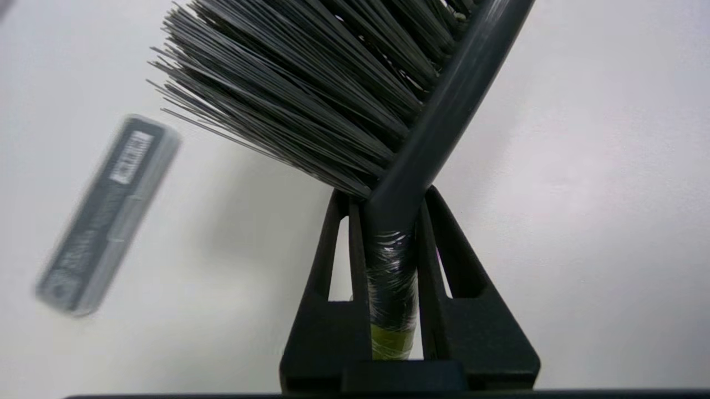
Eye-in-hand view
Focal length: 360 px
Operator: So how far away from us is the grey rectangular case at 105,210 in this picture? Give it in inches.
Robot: 8.9 inches
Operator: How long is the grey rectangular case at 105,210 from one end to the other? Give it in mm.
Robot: 129 millimetres
